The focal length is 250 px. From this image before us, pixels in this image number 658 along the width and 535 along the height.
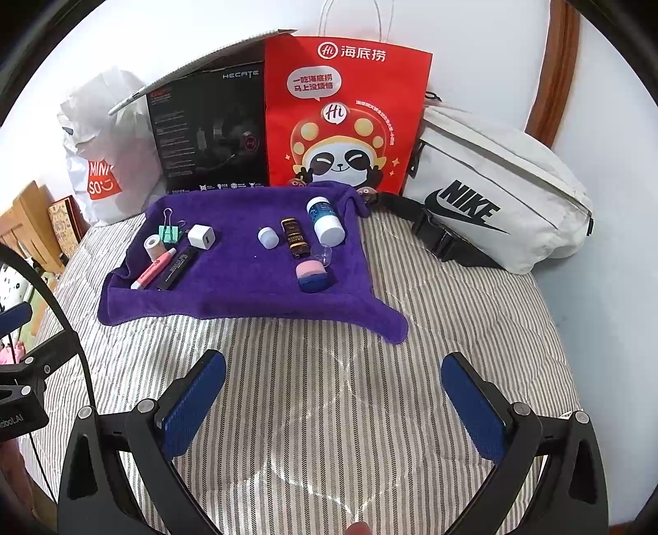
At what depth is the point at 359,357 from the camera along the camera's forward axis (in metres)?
0.25

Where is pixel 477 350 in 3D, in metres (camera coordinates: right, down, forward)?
(0.174, 0.086, 0.264)

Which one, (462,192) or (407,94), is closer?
(407,94)

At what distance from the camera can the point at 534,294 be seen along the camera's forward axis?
329 mm

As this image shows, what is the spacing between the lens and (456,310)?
299mm

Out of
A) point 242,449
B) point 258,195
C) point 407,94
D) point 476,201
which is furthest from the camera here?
point 258,195

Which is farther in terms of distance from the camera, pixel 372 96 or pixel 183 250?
pixel 183 250

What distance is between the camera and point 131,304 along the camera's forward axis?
0.24 metres

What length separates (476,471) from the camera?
6.73 inches

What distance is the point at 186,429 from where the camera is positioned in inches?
2.58

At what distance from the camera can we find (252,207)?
1.237 ft

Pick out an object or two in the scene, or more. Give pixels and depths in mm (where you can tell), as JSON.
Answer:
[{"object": "purple towel", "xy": [247, 288]}, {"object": "white-capped blue bottle", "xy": [325, 222], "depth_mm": 324}]

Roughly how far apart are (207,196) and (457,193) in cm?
39.7

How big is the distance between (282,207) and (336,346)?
0.776ft

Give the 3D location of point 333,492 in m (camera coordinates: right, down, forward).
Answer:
(-0.001, 0.188, 0.165)

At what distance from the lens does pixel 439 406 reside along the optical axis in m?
0.22

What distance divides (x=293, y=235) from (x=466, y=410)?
30.3cm

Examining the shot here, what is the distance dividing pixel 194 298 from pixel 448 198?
376mm
